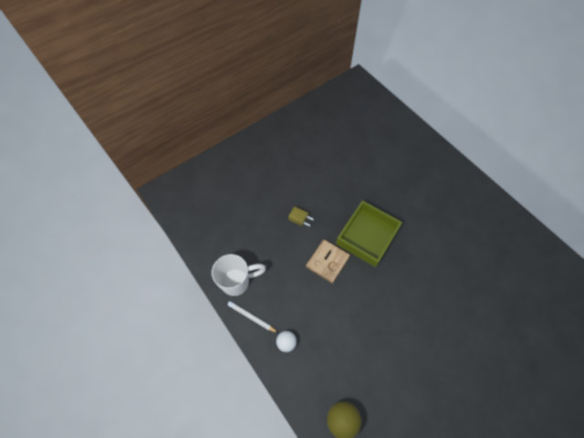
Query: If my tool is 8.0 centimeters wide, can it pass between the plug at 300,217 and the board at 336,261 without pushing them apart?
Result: No
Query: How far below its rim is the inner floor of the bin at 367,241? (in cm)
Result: 3.0 centimeters
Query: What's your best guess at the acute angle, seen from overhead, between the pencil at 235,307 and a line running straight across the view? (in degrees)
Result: 30°
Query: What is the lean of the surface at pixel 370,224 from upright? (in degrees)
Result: 90°
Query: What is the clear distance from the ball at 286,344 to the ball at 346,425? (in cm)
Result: 13.5 centimeters
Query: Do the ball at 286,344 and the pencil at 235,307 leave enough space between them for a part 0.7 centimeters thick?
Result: Yes
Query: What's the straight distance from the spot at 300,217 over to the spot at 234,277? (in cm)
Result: 21.8 centimeters
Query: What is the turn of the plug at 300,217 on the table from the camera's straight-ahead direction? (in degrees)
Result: 61°
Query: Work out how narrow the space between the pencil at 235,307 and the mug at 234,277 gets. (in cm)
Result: 1.4 centimeters
